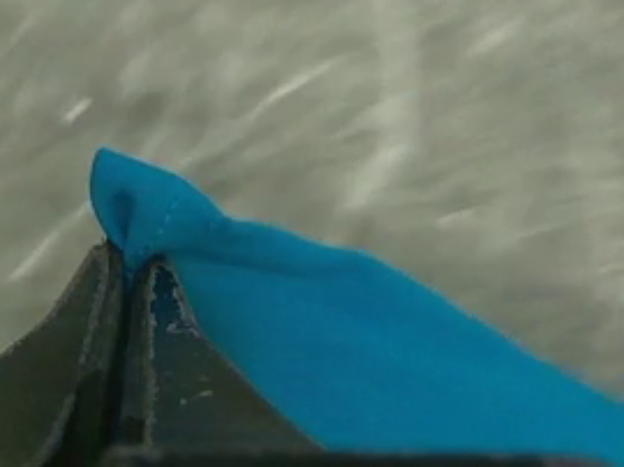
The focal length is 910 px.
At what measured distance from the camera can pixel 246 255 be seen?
19.4cm

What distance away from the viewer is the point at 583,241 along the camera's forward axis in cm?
45.3

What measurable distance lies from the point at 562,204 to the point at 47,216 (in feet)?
0.812

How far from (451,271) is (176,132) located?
0.459 ft

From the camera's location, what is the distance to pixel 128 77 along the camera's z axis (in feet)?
1.126

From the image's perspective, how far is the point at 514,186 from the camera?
434 millimetres

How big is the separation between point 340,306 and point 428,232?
0.202 meters

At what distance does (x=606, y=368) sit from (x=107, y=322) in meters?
0.384

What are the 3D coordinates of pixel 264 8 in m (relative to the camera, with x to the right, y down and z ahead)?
(-0.020, -0.095, 0.376)

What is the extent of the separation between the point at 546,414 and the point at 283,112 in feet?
0.582

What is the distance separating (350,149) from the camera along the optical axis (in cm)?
39.2

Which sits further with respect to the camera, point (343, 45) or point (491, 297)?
point (491, 297)

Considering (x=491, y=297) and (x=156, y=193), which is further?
(x=491, y=297)

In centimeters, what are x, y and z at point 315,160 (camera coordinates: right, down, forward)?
(0.1, -3.1, 38.2)

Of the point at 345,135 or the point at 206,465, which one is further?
the point at 345,135

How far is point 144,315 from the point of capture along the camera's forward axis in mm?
111

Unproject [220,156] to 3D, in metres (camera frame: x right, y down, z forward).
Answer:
(-0.037, -0.031, 0.360)

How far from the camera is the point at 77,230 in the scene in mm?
329

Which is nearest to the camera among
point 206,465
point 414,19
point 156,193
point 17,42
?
point 206,465

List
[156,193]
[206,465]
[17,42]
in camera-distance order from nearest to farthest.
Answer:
[206,465] < [156,193] < [17,42]

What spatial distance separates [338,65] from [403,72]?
1.32 inches

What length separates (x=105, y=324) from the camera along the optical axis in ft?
0.348

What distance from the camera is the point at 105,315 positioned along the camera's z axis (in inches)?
4.32
